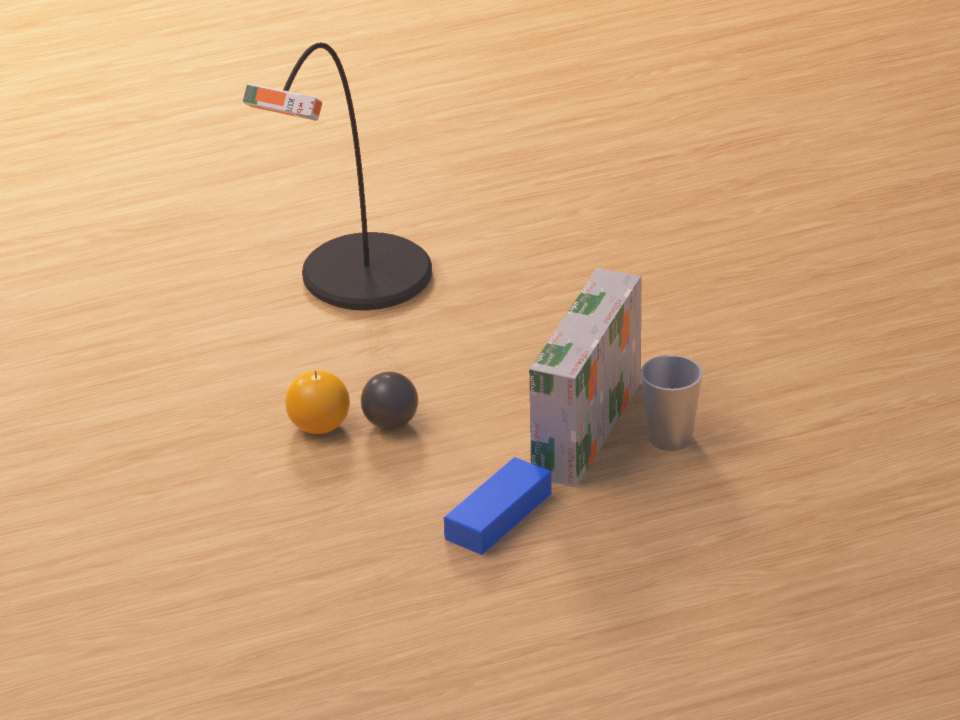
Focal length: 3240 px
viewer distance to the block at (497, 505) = 12.2 feet
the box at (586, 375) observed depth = 12.3 feet
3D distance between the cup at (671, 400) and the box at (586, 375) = 0.4 feet
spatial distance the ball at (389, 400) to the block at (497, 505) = 0.7 feet
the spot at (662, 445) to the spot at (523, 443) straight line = 0.5 feet
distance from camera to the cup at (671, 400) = 12.5 feet
